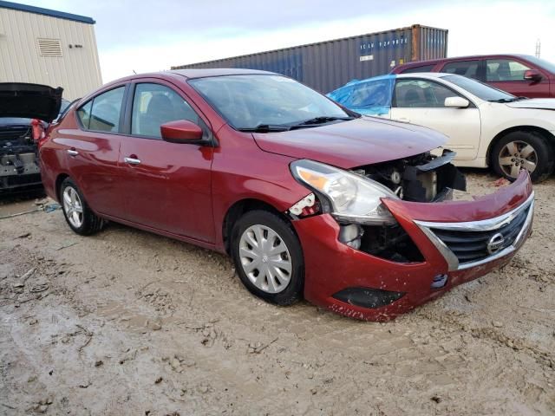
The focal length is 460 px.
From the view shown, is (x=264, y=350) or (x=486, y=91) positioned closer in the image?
(x=264, y=350)

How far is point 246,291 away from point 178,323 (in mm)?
589

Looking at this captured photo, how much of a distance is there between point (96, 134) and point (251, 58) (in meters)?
13.3

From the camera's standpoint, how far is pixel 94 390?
2461mm

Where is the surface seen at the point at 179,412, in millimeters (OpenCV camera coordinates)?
(-479, 995, 2258)

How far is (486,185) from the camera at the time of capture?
230 inches

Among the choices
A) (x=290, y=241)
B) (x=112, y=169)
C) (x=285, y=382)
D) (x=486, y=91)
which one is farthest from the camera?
(x=486, y=91)

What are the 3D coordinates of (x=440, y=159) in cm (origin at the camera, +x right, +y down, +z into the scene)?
(118, -35, 337)

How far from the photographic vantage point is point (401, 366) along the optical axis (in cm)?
248

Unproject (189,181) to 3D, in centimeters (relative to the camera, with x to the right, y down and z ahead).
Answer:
(-65, -20, 344)

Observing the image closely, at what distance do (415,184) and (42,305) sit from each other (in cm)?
289

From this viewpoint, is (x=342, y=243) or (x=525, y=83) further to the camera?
(x=525, y=83)

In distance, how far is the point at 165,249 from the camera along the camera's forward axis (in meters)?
4.52

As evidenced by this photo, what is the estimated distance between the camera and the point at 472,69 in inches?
315

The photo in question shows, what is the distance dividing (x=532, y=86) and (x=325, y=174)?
20.6 ft

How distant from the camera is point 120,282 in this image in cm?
382

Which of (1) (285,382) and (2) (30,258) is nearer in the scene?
(1) (285,382)

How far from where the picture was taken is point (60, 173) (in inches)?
197

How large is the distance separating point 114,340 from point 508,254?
2.54 metres

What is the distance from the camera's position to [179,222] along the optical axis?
367cm

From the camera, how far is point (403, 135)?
3.28 m

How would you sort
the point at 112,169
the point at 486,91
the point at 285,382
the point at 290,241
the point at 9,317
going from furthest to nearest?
1. the point at 486,91
2. the point at 112,169
3. the point at 9,317
4. the point at 290,241
5. the point at 285,382

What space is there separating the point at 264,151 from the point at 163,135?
80 centimetres
